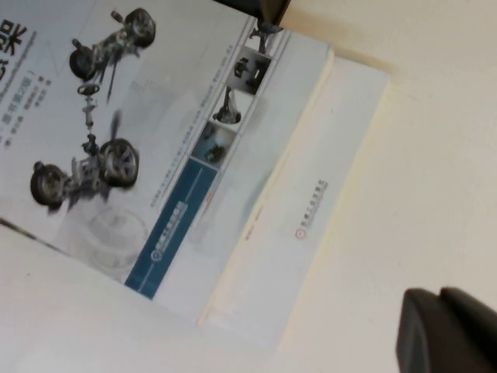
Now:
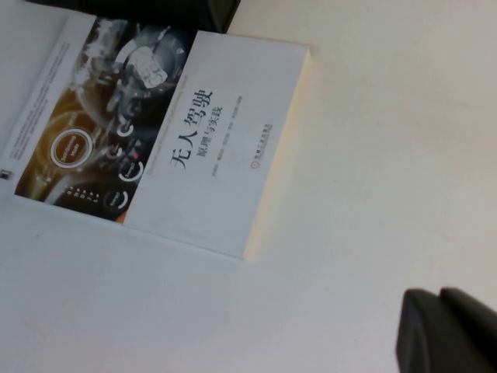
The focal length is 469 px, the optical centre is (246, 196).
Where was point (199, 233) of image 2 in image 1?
[224, 316]
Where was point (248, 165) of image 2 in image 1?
[294, 233]
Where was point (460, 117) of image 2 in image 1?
out of view
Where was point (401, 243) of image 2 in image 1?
hidden
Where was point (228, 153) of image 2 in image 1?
[270, 213]
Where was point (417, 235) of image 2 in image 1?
hidden
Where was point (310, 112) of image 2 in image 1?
[381, 168]
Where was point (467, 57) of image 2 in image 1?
out of view
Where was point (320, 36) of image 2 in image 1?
[408, 57]
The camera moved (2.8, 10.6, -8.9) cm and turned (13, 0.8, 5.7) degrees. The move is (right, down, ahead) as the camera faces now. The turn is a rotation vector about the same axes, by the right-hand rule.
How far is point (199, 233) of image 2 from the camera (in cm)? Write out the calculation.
Match in image 1: (224, 316)
Lens distortion: small
Without the rotation = (224, 316) rotated by (-13, -0.8, -5.7) degrees = (234, 441)
Parallax in y = 441 - 233 = 208 px
Pixels from centre = 441 - 196 = 245 px
Depth = (focal length · move down - pixels from centre · move ahead) / parallax = (469 · 10.6 - 245 · (-8.9)) / 208 = (4971.4 - (-2180.5)) / 208 = 7151.9 / 208 = 34.4 cm
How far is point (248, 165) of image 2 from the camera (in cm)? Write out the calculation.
Match in image 1: (294, 233)
Lens distortion: small
Without the rotation = (294, 233) rotated by (-13, -0.8, -5.7) degrees = (298, 339)
Parallax in y = 339 - 165 = 174 px
Pixels from centre = 339 - 196 = 143 px
Depth = (focal length · move down - pixels from centre · move ahead) / parallax = (469 · 10.6 - 143 · (-8.9)) / 174 = (4971.4 - (-1272.7)) / 174 = 6244.1 / 174 = 35.9 cm
